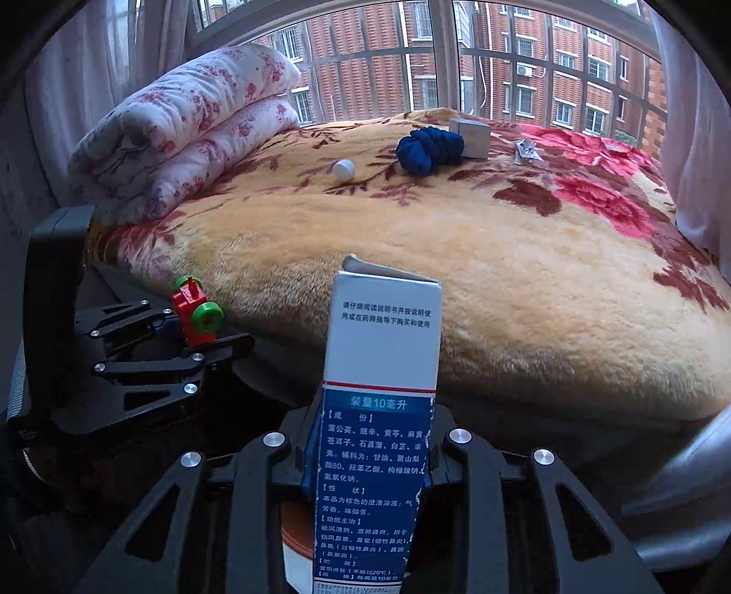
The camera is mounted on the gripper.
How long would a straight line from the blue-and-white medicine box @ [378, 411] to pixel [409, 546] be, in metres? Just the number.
0.048
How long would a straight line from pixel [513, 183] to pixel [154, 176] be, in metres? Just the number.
0.626
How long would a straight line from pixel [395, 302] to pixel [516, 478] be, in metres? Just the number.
0.063
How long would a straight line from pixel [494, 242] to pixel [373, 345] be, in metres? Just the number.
0.199
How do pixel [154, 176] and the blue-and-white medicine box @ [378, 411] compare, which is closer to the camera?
blue-and-white medicine box @ [378, 411]
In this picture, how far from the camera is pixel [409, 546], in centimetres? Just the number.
6.6
